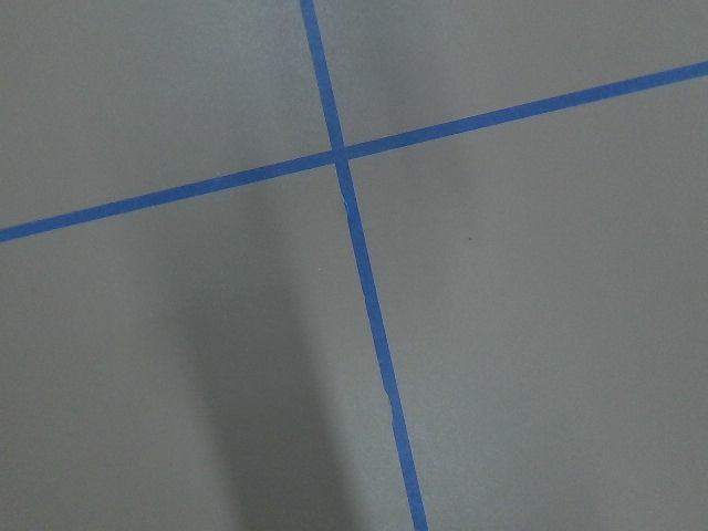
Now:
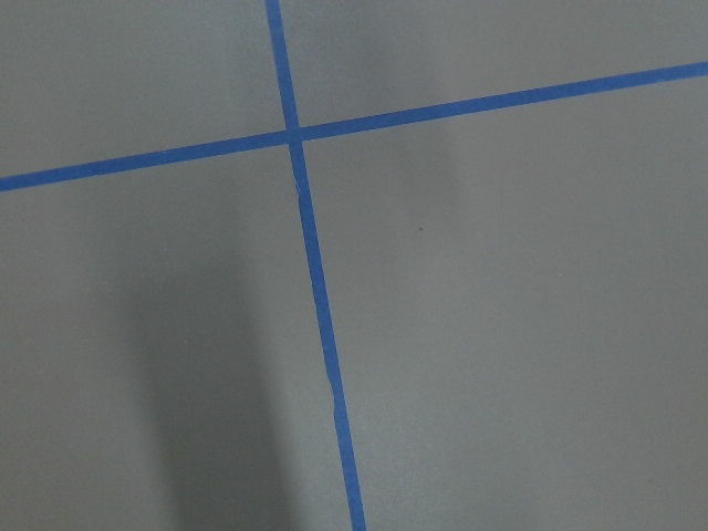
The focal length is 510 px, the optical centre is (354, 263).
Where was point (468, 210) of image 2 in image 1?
[516, 218]
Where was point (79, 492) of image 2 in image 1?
[153, 508]
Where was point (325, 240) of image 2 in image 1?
[375, 255]
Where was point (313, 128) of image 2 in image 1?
[358, 147]
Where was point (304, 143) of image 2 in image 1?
[350, 161]
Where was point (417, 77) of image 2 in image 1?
[458, 89]
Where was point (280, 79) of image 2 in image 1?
[323, 100]
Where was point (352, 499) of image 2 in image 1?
[414, 508]
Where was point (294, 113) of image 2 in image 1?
[339, 132]
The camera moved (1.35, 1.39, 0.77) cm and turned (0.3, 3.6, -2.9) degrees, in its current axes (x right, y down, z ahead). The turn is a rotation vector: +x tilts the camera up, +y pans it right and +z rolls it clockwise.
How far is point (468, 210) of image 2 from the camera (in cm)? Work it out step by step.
Match in image 1: (516, 218)
Lens distortion: small
Without the rotation = (516, 218) rotated by (-0.3, -3.6, 2.9) degrees = (483, 229)
Shift in y = 229 - 210 = 19 px
Pixels from centre = 229 - 263 = -34 px
Depth = (focal length * move down - pixels from centre * move ahead) / shift = (510 * 1.39 - (-34) * 0.77) / 19 = (708.9 - (-26.18)) / 19 = 735.08 / 19 = 38.7 cm
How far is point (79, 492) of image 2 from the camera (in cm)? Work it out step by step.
Match in image 1: (153, 508)
Lens distortion: small
Without the rotation = (153, 508) rotated by (-0.3, -3.6, 2.9) degrees = (102, 507)
Shift in x = 102 - 79 = 23 px
Pixels from centre = 102 - 354 = -252 px
Depth = (focal length * move right - pixels from centre * move ahead) / shift = (510 * 1.35 - (-252) * 0.77) / 23 = (688.5 - (-194.04)) / 23 = 882.54 / 23 = 38.4 cm
